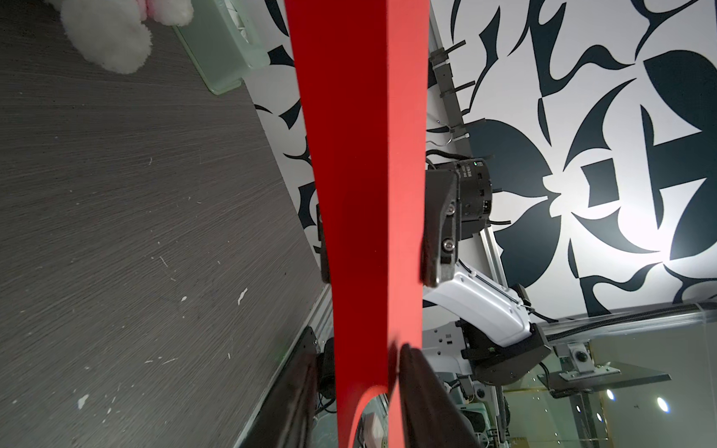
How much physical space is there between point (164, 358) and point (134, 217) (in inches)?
6.85

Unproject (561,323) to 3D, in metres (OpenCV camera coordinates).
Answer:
(0.528, 0.240, 0.760)

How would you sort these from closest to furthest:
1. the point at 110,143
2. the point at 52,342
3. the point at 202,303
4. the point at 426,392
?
the point at 426,392 → the point at 52,342 → the point at 110,143 → the point at 202,303

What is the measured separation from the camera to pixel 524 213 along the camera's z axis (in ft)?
2.307

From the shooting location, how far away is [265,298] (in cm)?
56.9

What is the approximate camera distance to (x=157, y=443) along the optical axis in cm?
34.0

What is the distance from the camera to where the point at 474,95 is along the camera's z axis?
648mm

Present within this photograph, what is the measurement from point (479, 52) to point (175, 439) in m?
0.827

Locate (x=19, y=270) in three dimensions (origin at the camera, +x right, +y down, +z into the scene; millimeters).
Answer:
(-316, 40, 262)

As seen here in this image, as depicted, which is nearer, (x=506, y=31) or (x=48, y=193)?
(x=48, y=193)

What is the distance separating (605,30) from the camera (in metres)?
0.564

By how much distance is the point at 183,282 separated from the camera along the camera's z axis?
41.3 centimetres

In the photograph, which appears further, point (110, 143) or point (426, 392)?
point (110, 143)

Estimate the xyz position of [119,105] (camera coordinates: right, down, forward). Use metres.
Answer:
(-0.333, -0.155, 0.380)

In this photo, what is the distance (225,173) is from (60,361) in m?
0.347

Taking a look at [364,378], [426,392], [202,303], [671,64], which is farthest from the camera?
[671,64]

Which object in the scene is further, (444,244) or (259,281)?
(259,281)

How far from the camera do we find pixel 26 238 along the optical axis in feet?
0.885

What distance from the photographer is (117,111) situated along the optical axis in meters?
0.375

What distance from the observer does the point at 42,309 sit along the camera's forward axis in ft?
0.889

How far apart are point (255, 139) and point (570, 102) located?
0.718m

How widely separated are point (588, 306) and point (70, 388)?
97.4 cm

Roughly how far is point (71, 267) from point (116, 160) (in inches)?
5.36
